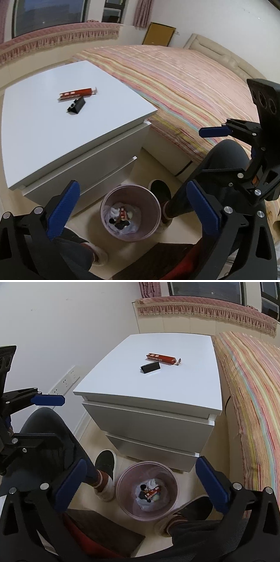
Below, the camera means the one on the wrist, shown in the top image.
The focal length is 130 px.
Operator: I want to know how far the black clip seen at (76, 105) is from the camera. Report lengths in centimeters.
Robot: Looks like 23.6 cm.
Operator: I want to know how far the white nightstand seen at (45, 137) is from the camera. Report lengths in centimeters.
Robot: Looks like 19.1 cm.
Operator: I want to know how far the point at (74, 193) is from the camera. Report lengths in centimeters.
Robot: Looks like 9.2 cm.
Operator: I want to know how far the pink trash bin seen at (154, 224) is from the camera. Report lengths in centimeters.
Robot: Looks like 39.6 cm.
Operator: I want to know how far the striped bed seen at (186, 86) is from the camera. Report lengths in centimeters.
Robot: Looks like 64.2 cm.
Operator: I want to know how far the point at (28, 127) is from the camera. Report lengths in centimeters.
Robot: Looks like 19.3 cm.
